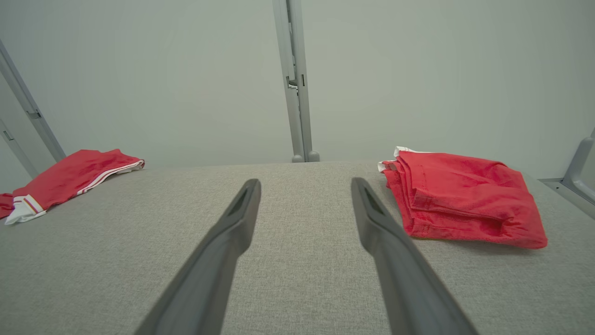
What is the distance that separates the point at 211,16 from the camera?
626 millimetres

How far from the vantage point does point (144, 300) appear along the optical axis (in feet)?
0.75

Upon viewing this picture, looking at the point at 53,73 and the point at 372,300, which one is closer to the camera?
the point at 372,300

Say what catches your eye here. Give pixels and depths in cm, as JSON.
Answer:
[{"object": "folded garment", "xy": [460, 195], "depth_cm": 25.6}]

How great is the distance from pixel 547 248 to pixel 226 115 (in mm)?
774

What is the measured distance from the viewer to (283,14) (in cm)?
61.2

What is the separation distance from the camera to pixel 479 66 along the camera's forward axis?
2.085 ft

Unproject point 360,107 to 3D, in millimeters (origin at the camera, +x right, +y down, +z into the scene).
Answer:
(201, -184, 722)

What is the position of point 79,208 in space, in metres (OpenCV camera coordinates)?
(-0.396, 0.078, 0.400)

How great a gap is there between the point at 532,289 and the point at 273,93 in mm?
682

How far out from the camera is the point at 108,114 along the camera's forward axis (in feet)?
2.60

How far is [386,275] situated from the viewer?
0.07m

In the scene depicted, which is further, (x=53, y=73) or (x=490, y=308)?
(x=53, y=73)

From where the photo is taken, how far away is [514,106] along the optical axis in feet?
2.22

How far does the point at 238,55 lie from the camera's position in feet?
2.19

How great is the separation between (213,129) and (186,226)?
1.737ft

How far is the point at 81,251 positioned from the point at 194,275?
367mm

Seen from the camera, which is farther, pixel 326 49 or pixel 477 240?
pixel 326 49
